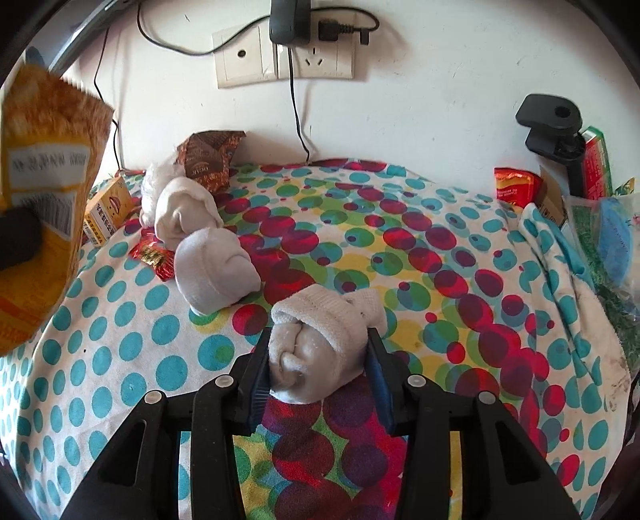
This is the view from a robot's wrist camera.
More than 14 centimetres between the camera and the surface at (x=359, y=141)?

yes

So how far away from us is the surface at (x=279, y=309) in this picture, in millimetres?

around 113 millimetres

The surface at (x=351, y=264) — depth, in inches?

around 7.1 inches

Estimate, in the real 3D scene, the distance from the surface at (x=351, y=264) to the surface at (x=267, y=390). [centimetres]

around 11.5 centimetres

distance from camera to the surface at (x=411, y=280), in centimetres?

around 16.8 centimetres

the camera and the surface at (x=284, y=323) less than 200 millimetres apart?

yes

